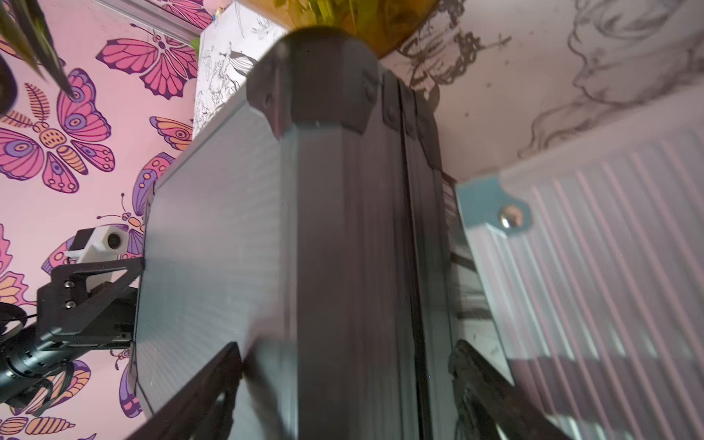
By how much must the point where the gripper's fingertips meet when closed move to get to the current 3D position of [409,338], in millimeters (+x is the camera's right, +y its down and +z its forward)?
(26, -4, 6)

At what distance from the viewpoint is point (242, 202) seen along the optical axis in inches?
4.52

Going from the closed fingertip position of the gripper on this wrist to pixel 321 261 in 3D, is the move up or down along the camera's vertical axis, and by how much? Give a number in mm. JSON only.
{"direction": "up", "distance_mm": 37}

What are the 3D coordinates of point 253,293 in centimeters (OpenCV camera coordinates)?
(-3.6, 2.9, 9.8)

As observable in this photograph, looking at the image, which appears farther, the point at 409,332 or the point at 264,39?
the point at 264,39

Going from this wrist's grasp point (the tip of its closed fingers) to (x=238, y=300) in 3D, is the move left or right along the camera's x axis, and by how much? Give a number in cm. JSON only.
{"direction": "left", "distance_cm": 4.7}

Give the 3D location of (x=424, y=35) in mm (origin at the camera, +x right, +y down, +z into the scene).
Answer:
(54, -114, 168)

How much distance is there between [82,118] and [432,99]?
64.8 cm

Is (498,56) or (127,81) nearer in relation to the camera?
(498,56)

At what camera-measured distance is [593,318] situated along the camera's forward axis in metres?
0.066

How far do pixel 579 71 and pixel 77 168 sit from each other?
28.55 inches

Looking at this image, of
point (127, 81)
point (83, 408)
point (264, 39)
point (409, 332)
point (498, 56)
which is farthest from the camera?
point (83, 408)

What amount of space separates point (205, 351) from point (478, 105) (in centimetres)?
19.6

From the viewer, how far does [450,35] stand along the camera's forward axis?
0.156 m

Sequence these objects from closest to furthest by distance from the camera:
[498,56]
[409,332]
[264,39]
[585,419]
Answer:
[585,419]
[409,332]
[498,56]
[264,39]

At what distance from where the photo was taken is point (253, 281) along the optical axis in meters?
0.099

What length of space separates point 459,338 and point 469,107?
12.8cm

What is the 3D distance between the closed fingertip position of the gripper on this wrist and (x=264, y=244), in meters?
0.051

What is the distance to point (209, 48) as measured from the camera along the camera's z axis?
1.511 feet

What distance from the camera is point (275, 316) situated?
3.34 inches

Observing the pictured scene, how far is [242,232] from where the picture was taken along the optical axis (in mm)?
112

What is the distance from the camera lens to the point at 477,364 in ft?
0.263

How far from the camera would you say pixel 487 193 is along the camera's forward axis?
0.275ft

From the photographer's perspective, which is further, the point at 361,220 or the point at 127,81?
the point at 127,81

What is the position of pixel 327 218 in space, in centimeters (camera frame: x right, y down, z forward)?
(-0.6, 0.1, 8.3)

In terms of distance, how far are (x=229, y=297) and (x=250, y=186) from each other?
49 mm
